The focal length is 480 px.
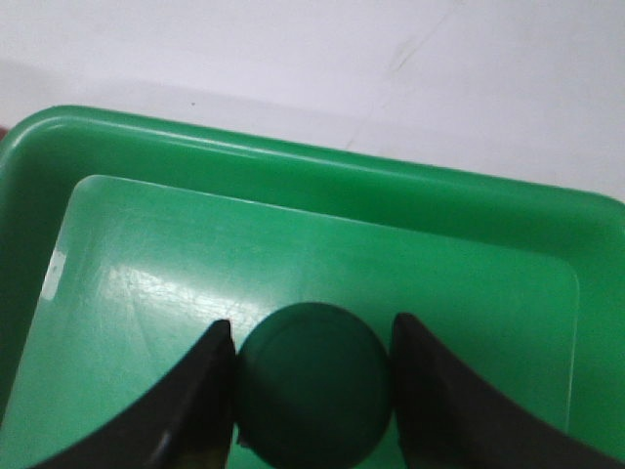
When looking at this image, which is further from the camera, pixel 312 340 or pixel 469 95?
pixel 469 95

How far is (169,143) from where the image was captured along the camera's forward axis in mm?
169

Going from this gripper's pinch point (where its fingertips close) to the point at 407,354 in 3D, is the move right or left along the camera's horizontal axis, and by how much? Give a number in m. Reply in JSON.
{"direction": "right", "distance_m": 0.018}

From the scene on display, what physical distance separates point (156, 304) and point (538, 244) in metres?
0.145

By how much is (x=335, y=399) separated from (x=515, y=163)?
131mm

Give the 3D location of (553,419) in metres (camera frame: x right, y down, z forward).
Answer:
(0.084, 0.069, 0.171)

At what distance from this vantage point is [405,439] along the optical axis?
0.104 m

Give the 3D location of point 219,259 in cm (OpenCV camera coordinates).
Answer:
(-3.8, 1.4, 18.7)

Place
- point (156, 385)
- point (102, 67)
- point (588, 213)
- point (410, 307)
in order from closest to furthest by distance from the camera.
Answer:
point (156, 385)
point (588, 213)
point (410, 307)
point (102, 67)

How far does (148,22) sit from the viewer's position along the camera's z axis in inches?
8.21

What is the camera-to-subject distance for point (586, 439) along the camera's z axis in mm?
162

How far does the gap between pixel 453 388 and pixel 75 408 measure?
152 millimetres

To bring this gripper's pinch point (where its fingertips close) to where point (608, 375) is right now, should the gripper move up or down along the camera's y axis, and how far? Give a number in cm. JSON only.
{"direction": "down", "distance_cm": 1.9}

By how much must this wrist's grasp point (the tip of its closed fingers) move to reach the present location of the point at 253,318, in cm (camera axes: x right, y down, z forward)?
(-2.5, 0.4, 6.5)

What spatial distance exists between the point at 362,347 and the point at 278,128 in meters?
0.117

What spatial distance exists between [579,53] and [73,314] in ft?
0.749

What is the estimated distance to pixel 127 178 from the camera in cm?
19.4

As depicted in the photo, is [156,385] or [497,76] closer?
[156,385]

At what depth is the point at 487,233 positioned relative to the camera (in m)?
0.177

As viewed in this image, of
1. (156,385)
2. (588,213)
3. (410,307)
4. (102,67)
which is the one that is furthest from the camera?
(102,67)

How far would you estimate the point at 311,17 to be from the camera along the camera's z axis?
0.208m

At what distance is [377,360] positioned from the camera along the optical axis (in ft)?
0.340

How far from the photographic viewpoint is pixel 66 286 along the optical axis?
18.7cm

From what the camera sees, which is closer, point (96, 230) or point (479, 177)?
point (479, 177)

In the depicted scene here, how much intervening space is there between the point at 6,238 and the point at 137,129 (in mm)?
63

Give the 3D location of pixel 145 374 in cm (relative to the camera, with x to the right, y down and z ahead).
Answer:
(-6.3, 5.6, 17.8)

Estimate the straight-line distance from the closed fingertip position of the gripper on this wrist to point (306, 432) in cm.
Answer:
2.2
